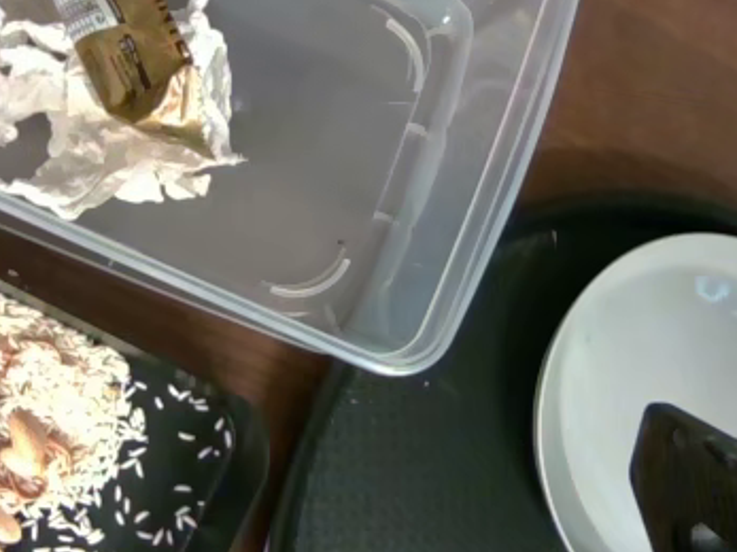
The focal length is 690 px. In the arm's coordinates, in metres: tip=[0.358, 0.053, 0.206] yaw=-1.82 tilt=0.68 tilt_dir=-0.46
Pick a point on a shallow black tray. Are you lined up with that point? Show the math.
Shallow black tray: pixel (410, 504)
Going straight down, the gripper lands at: (218, 377)
Offset right in the picture: about 0.087 m
Offset up in the picture: about -0.055 m
Picture right, in the arm's axes = (cos(yaw), sin(yaw)) = (cos(-1.82), sin(-1.82)) = (-0.247, -0.969)
Picture up, in the arm's axes = (-sin(yaw), cos(yaw)) = (0.969, -0.247)
Move = offset right * picture right + offset up * picture up = 0.087 * (-0.247, -0.969) + (-0.055) * (0.969, -0.247) = (-0.075, -0.071) m
New position = tip + move = (0.358, 0.053) + (-0.075, -0.071) = (0.283, -0.018) m
Length of the move = sqrt((-0.075)^2 + (-0.071)^2) = 0.103 m
Lined up (within 0.02 m)? 0.103 >= 0.02, so no
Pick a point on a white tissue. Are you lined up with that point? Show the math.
White tissue: pixel (113, 160)
Going straight down, the gripper lands at: (218, 377)
Offset right in the picture: about -0.046 m
Offset up in the picture: about 0.082 m
Picture right, in the arm's axes = (cos(yaw), sin(yaw)) = (cos(-1.82), sin(-1.82)) = (-0.247, -0.969)
Picture up, in the arm's axes = (-sin(yaw), cos(yaw)) = (0.969, -0.247)
Move = offset right * picture right + offset up * picture up = -0.046 * (-0.247, -0.969) + 0.082 * (0.969, -0.247) = (0.091, 0.024) m
New position = tip + move = (0.358, 0.053) + (0.091, 0.024) = (0.449, 0.077) m
Length of the move = sqrt(0.091^2 + 0.024^2) = 0.094 m
Lined up (within 0.02 m)? 0.094 >= 0.02, so no
